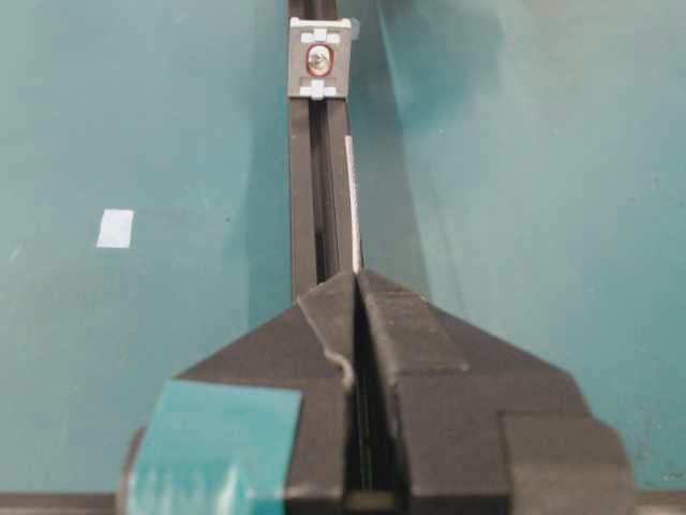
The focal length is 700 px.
Query: Straight-line distance, the block at (319,59) to the rail at (312,193)? No need to be exact. Tell me briefly.
Result: Straight line: 5 cm.
Query: Quick check: how far is point (466,449) from point (113,35)? No need to be exact. Tell me briefly.
Result: Best guess: 29 cm.
Query: Judging from the image, how far is point (27,76) from point (456,427)? No need to be exact. Tell me briefly.
Result: Just about 27 cm.
Query: Check whether the distance from the camera to the block at (319,59) is below 30 cm.
Result: yep
Query: how far away is the rail at (312,193) from the camera in this shot
No need to be exact. Answer in a sentence.
Result: I'd say 21 cm.
Query: quick check: point (466,449) or point (113,35) closer to cam? Answer in a sentence.
Result: Point (466,449) is closer.
